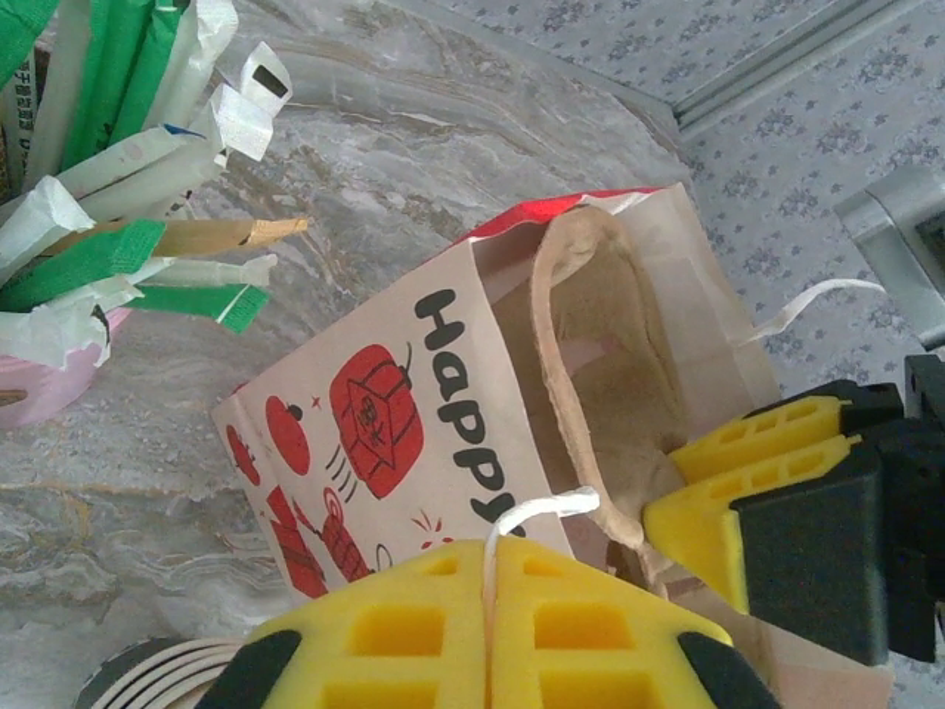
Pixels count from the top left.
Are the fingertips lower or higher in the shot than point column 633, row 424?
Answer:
Lower.
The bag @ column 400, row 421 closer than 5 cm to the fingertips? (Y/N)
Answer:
N.
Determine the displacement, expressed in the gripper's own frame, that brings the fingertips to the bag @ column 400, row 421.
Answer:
Left 2.8 cm, down 2.9 cm, forward 9.1 cm.
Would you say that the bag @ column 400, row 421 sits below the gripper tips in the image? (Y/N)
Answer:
N.
